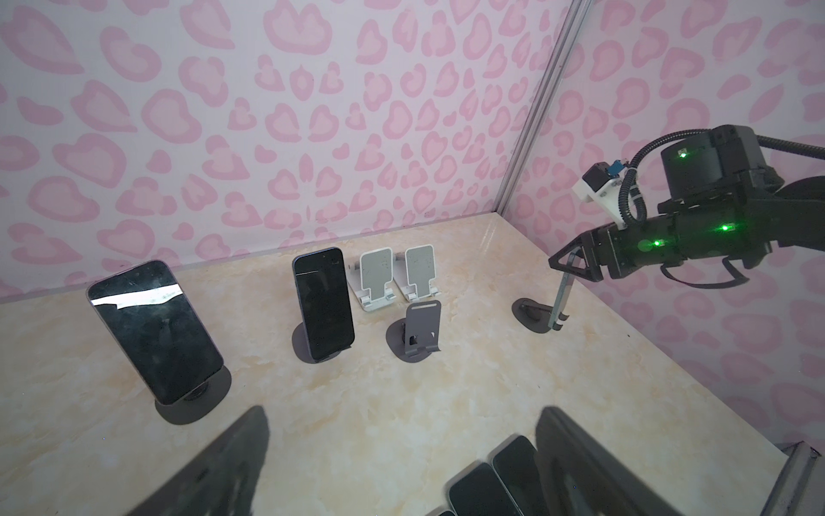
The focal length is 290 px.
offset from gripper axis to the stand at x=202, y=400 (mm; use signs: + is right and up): [-260, -241]
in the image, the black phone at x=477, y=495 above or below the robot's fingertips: below
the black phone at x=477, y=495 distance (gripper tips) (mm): 353
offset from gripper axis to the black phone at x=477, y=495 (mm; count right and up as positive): [95, -313]
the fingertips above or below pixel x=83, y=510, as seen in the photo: above
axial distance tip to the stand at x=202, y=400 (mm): 205
